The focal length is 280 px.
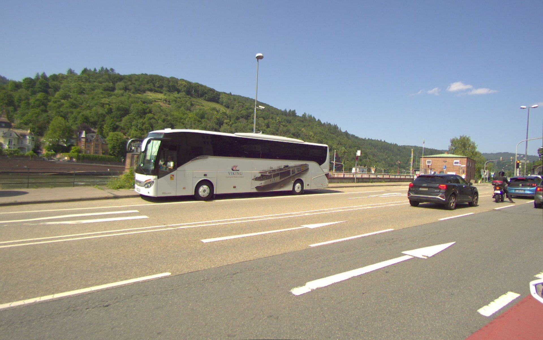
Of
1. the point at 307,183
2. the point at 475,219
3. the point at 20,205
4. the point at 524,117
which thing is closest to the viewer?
the point at 475,219

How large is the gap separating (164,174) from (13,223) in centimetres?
616

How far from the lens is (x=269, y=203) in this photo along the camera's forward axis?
1250 centimetres

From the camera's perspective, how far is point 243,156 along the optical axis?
1583cm

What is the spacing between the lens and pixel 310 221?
8081 millimetres

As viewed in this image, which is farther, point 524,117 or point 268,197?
point 524,117

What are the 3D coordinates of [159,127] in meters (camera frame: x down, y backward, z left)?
(-2.01, -13.11, 5.36)

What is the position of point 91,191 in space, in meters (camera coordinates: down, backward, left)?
(0.90, -13.59, 8.90)

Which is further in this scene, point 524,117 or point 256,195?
point 524,117

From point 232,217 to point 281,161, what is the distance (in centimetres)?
964

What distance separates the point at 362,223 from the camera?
26.2 feet

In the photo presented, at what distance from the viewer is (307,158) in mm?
19202

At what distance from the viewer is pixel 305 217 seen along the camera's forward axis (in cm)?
883

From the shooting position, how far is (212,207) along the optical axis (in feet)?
35.5

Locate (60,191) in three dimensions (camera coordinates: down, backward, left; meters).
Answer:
(0.88, -13.05, 10.00)

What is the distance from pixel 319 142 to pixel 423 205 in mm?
9141

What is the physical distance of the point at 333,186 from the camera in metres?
24.6

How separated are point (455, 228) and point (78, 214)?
11064 millimetres

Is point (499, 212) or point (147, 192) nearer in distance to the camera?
point (499, 212)

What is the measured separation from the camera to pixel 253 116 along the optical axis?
22.5 m

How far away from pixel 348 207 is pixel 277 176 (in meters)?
7.04

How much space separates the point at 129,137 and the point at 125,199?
3.41 metres

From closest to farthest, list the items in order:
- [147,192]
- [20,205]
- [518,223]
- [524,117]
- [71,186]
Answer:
[518,223] < [20,205] < [147,192] < [71,186] < [524,117]
